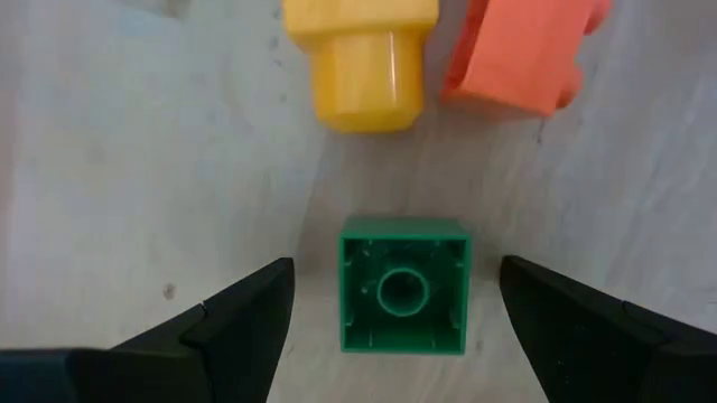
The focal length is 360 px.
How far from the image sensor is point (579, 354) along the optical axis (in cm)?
7.2

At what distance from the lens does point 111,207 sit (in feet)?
0.36

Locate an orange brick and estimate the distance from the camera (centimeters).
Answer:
(521, 50), 6.8 centimeters

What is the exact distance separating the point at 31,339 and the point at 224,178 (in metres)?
0.09

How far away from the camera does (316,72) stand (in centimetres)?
7.5

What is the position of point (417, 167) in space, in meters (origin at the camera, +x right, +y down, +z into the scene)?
(0.016, -0.011, 0.104)

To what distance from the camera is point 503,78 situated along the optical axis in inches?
2.71

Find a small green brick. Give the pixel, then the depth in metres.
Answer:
(403, 284), 0.092 metres

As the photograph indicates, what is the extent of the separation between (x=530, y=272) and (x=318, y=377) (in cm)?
7.4

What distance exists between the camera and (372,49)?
7.1 centimetres

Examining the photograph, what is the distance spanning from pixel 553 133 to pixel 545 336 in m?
0.06

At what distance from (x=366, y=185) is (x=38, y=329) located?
121 millimetres

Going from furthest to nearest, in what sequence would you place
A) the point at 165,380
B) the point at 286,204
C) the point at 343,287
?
the point at 286,204 → the point at 343,287 → the point at 165,380

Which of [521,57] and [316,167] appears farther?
[316,167]

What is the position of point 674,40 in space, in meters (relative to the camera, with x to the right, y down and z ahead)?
(0.083, -0.044, 0.095)

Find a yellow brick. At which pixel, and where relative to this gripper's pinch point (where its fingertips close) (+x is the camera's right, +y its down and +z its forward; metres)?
[364, 56], offset (-0.009, -0.048, -0.038)

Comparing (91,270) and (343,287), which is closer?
(343,287)

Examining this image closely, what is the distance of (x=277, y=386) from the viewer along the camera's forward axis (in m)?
0.12

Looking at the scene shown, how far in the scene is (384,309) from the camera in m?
0.09

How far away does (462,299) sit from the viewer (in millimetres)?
85
